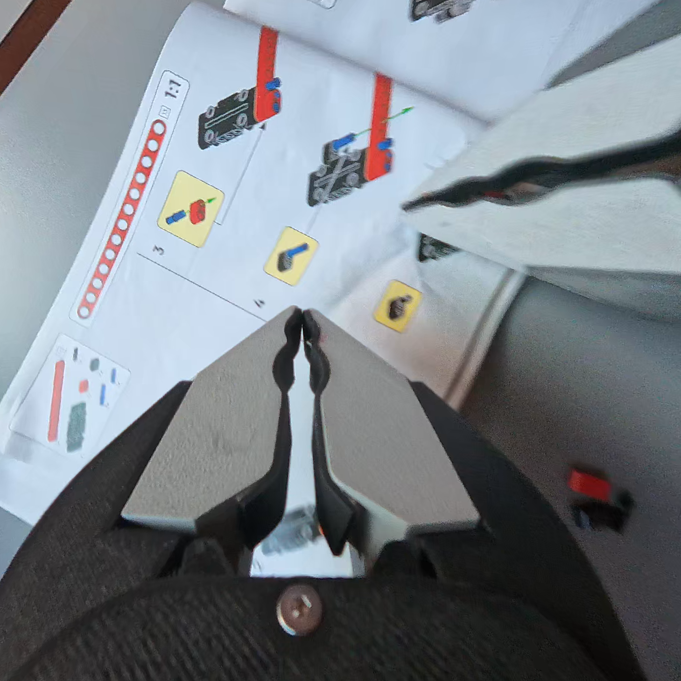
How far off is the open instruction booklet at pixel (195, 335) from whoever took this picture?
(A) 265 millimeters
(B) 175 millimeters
(B) 175 millimeters
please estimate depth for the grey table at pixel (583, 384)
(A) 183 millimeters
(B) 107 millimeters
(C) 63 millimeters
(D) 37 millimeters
(A) 183 millimeters
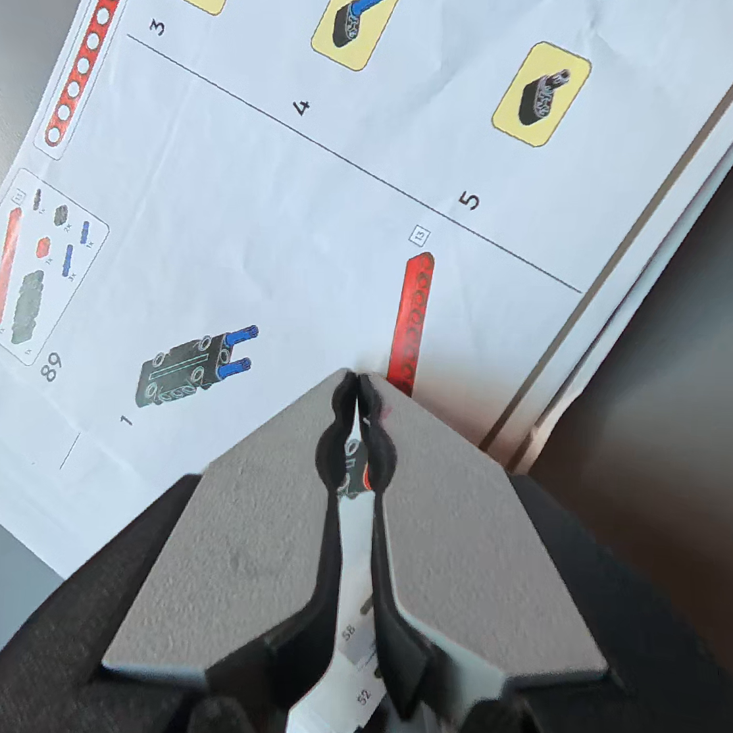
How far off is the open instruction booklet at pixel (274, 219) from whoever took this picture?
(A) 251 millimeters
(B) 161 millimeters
(B) 161 millimeters
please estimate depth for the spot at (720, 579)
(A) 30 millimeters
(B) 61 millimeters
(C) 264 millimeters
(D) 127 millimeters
(D) 127 millimeters
